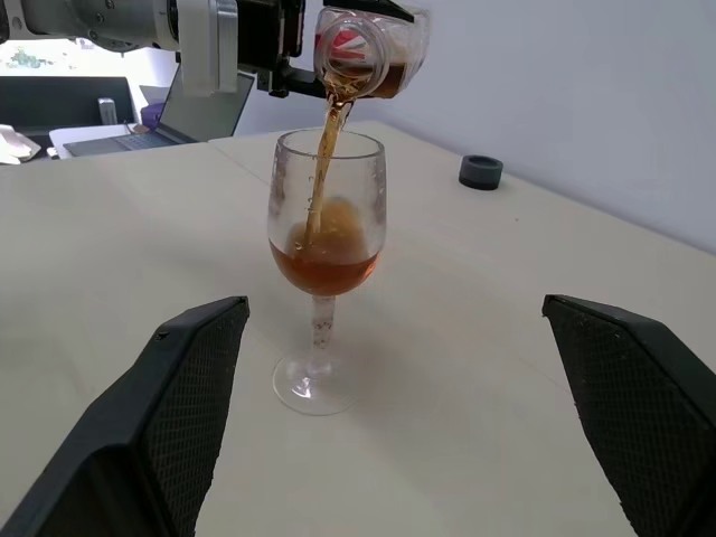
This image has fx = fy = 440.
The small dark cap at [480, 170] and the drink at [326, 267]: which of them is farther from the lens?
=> The small dark cap.
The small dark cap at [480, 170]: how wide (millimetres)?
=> 61 millimetres.
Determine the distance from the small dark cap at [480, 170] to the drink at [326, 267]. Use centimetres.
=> 49 centimetres.
